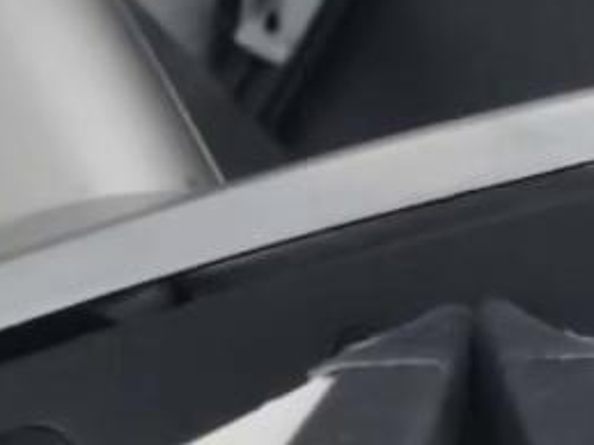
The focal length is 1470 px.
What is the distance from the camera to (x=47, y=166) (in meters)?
0.195

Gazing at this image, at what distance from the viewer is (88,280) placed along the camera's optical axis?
170 mm

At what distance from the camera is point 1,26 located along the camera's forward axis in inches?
8.22

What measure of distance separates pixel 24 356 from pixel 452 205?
5.1 centimetres

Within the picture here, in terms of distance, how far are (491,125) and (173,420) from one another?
1.91 inches

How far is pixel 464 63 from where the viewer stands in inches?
18.37

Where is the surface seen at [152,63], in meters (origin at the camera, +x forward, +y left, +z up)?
(0.223, 0.021, 0.023)

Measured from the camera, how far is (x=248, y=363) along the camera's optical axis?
6.37 inches

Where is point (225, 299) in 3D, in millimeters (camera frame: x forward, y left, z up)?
(165, 8, -9)

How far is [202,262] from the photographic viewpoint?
16.7 centimetres

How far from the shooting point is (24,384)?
0.167m

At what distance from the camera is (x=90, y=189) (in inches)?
7.57

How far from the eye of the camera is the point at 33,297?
6.75 inches

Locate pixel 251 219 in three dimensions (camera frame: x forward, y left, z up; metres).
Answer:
(0.168, 0.005, 0.000)
